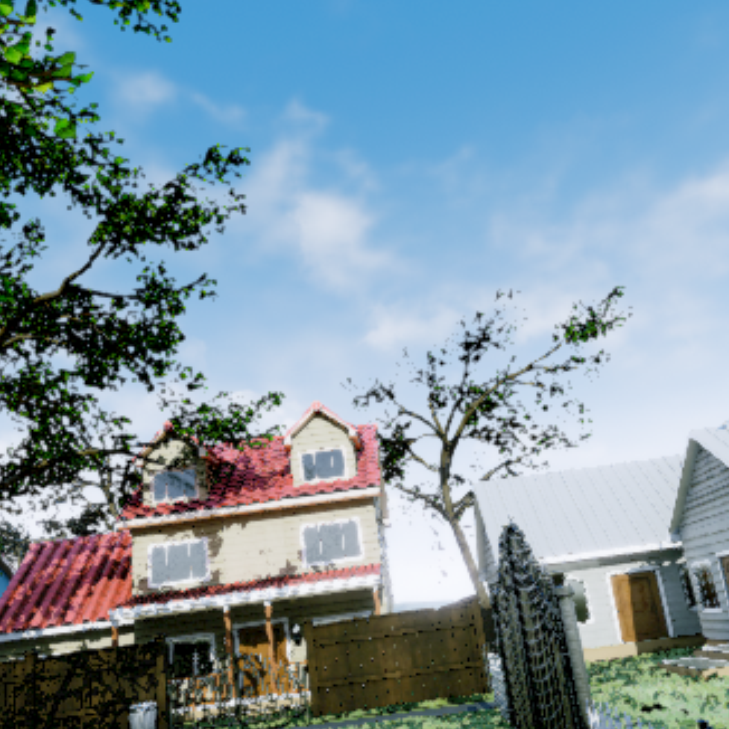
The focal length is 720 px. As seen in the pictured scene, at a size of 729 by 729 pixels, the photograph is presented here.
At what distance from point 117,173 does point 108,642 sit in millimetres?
14893

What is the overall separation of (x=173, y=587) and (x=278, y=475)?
16.3 feet

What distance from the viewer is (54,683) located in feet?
59.7

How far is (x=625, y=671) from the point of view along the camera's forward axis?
17.7m

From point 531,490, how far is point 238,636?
37.3 feet

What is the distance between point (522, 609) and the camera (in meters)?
10.0

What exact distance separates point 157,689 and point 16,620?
8.33m

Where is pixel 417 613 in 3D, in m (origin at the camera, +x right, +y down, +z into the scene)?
(1.39, 6.60, 18.14)

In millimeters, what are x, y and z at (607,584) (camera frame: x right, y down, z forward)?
(7797, 7157, 22075)

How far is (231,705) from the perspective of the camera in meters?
19.6

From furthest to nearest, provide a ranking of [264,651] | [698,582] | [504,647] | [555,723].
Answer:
[264,651] → [698,582] → [504,647] → [555,723]

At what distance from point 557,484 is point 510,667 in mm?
14197

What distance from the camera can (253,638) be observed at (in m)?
22.0

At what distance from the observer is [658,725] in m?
10.8

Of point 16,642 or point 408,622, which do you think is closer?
point 408,622

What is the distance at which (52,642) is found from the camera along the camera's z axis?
2320cm

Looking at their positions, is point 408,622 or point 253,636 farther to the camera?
point 253,636

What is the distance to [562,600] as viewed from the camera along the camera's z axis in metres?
7.10

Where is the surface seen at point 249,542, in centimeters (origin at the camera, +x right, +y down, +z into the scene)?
(-372, 590, 2299)

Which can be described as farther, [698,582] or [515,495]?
[515,495]

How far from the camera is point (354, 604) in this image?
22.1 m

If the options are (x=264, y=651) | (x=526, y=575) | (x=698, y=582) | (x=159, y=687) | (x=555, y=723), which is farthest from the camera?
(x=264, y=651)

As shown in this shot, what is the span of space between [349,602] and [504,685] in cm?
975
